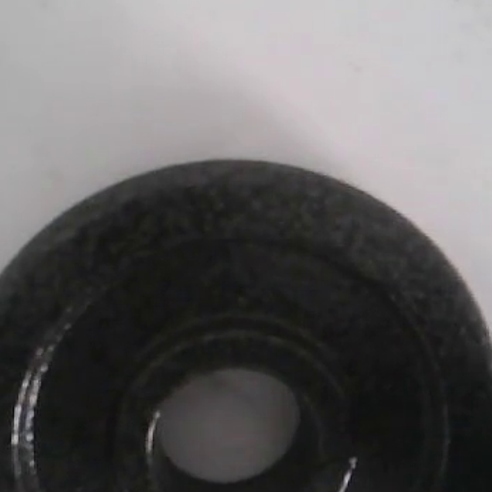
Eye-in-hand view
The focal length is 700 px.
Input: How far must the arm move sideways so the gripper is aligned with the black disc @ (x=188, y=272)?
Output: That's 0.4 cm to the left.
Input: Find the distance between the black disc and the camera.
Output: About 10.4 cm.
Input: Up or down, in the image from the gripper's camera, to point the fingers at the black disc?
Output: Up, in the image.
